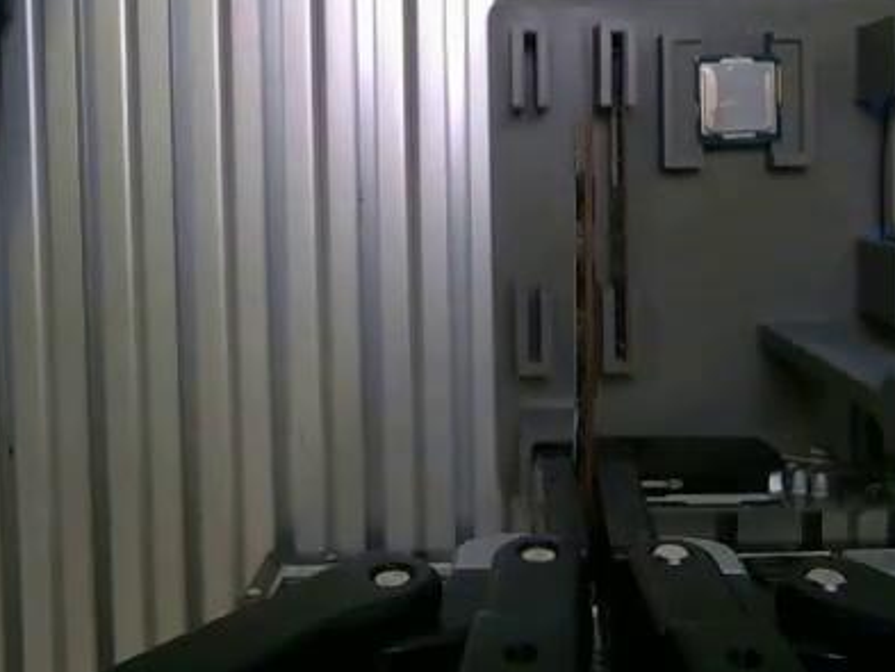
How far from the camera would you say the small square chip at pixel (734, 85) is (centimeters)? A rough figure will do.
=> About 38 centimeters from the camera.
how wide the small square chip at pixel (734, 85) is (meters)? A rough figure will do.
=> About 0.03 meters, judging by the image.
